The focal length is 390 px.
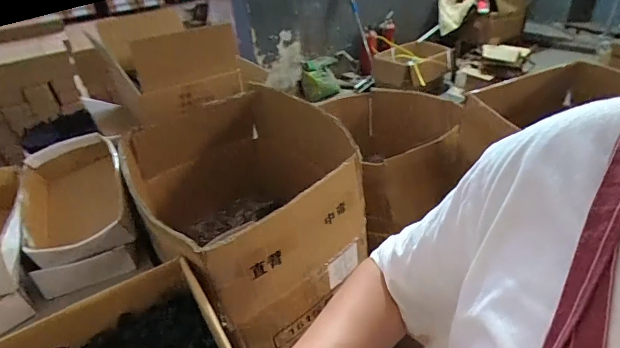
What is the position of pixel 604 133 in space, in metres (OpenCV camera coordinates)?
(0.145, -0.020, 0.195)

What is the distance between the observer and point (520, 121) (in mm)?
974

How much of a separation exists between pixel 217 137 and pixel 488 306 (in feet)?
3.082

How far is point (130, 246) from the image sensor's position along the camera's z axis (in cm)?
67.9

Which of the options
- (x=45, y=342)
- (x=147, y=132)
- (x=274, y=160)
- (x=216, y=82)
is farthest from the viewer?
(x=274, y=160)

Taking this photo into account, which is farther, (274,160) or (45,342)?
(274,160)

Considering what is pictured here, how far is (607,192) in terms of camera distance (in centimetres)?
17.6

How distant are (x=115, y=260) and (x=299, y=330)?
0.340 m

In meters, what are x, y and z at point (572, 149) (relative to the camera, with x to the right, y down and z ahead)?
(0.134, -0.012, 0.201)

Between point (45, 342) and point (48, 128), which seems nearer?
point (45, 342)

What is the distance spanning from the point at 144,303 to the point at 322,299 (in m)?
0.303

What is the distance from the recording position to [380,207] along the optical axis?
3.137 feet

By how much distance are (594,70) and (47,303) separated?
49.75 inches

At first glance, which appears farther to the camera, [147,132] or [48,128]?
[48,128]

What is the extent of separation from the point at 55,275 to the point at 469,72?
262.1 centimetres

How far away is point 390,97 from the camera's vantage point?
1342 millimetres

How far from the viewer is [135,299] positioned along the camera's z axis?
530mm

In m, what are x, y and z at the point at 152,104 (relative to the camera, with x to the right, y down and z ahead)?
(-0.377, -0.167, 0.946)

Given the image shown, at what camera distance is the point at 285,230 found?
1.916 feet

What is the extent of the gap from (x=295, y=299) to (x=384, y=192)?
14.94 inches

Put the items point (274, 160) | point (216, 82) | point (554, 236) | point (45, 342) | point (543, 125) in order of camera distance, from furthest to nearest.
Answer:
point (274, 160) → point (216, 82) → point (45, 342) → point (543, 125) → point (554, 236)

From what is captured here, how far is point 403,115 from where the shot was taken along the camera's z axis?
1.437 m

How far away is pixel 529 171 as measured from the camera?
217 millimetres
